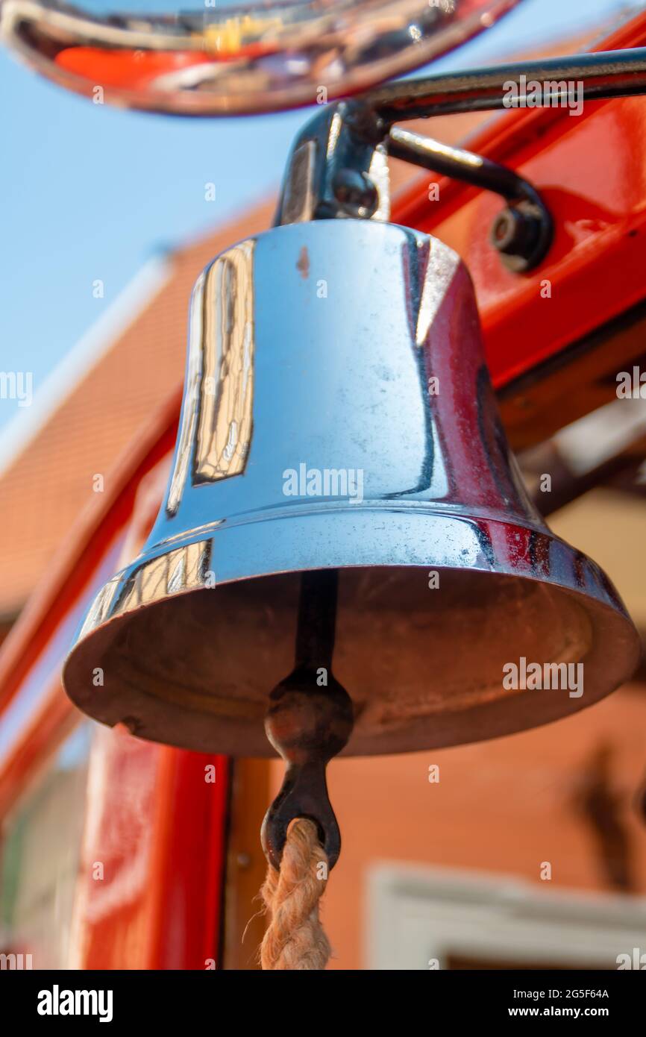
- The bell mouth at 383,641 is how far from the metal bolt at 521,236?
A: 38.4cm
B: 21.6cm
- B
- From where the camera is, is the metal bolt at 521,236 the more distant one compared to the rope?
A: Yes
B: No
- A
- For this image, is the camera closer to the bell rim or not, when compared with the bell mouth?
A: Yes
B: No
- A
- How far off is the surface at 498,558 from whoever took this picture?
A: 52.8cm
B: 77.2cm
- B
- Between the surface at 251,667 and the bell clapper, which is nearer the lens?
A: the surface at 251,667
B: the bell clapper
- B
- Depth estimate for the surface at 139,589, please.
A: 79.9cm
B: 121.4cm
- A
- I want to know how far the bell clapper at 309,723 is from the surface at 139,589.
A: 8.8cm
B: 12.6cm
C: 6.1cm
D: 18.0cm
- A
